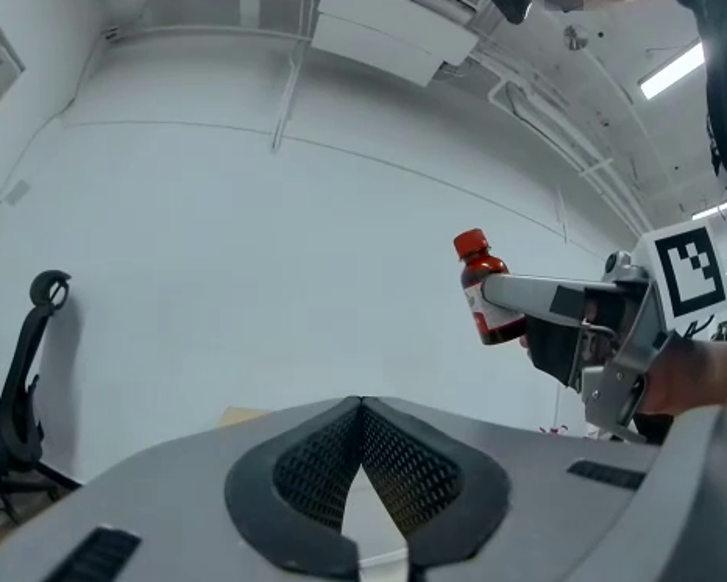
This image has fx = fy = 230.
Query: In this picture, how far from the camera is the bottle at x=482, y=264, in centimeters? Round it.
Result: 19 centimeters
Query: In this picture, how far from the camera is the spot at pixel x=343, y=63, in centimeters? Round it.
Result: 135 centimeters
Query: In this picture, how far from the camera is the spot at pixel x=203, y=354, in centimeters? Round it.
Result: 88 centimeters
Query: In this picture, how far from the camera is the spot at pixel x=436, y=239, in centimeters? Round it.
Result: 134 centimeters
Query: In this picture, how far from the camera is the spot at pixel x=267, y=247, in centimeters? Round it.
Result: 103 centimeters
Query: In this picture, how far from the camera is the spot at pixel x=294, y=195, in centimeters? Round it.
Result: 110 centimeters
